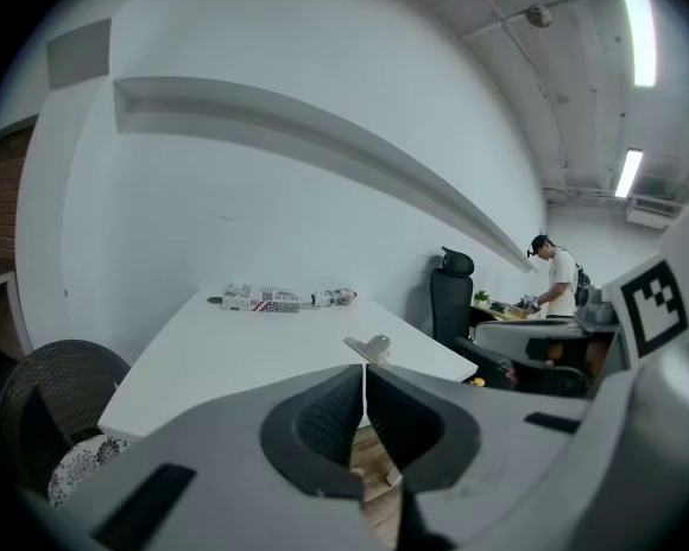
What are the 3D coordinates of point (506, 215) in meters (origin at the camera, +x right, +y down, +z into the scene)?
(1.508, -0.568, 1.252)

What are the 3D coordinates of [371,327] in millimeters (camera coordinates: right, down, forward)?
(93, 184, 616)

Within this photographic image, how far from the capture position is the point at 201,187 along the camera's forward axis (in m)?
0.531

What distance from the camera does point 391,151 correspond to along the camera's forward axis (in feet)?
2.240

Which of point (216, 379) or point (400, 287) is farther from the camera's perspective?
point (400, 287)

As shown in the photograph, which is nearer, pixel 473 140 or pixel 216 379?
pixel 216 379

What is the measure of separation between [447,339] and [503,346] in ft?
3.346

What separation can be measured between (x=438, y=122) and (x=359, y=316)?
108.3cm

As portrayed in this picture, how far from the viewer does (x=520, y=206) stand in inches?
56.31

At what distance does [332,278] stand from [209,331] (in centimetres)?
54.8

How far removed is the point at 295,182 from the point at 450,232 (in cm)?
106.9

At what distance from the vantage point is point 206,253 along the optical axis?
1.951 ft

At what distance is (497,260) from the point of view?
161.9cm

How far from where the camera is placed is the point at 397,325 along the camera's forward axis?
66.1cm

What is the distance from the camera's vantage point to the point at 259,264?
69.1 cm

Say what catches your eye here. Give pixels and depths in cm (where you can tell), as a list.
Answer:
- clip [371, 348]: 45.3 cm
- person [561, 282]

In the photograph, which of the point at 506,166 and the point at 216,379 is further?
the point at 506,166

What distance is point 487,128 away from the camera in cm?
92.4
